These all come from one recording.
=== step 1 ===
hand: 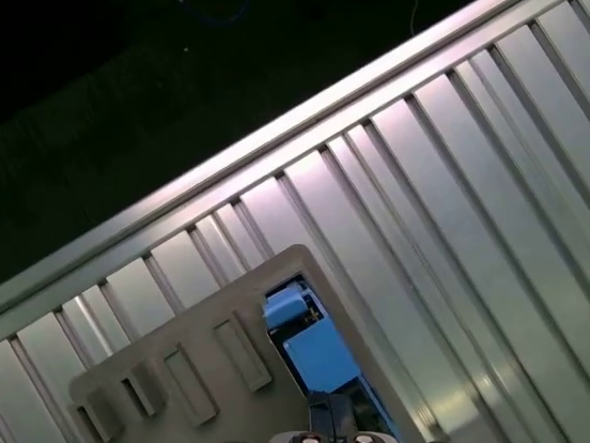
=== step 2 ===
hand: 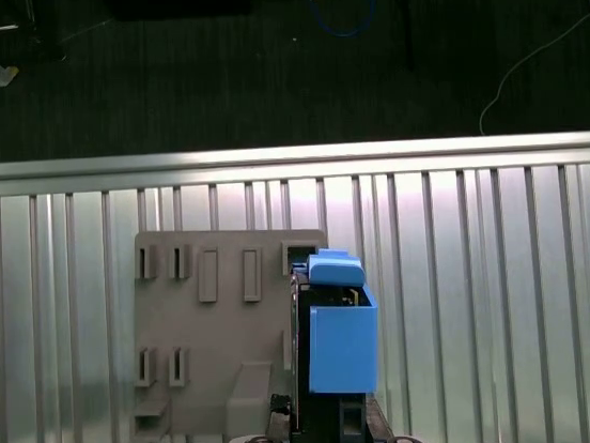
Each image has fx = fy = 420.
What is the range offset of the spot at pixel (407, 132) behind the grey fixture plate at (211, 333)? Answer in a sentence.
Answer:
The front-to-back separation from the grey fixture plate at (211, 333) back to the spot at pixel (407, 132) is 0.823 metres.
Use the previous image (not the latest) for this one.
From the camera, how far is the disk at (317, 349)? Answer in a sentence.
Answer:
The disk at (317, 349) appears at a camera distance of 0.164 metres.
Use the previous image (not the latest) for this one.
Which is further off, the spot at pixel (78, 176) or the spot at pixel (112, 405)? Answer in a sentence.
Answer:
Of the spot at pixel (78, 176) and the spot at pixel (112, 405), the one with the larger depth is the spot at pixel (78, 176).
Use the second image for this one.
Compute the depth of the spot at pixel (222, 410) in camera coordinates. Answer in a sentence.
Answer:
The range from the camera to the spot at pixel (222, 410) is 0.446 metres.
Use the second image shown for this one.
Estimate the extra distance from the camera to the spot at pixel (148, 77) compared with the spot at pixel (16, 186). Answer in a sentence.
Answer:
The depth of the spot at pixel (148, 77) exceeds that of the spot at pixel (16, 186) by 0.803 metres.
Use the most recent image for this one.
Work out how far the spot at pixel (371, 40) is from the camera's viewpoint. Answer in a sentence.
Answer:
The spot at pixel (371, 40) lies at roughly 1.286 metres from the camera.
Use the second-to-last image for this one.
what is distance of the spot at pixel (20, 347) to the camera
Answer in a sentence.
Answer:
The spot at pixel (20, 347) lies at roughly 0.321 metres from the camera.
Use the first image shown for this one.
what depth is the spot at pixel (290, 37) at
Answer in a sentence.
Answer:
The camera sees the spot at pixel (290, 37) at a depth of 1.152 metres.
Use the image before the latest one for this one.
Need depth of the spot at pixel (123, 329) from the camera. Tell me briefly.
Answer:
The spot at pixel (123, 329) sits 0.319 metres from the camera.
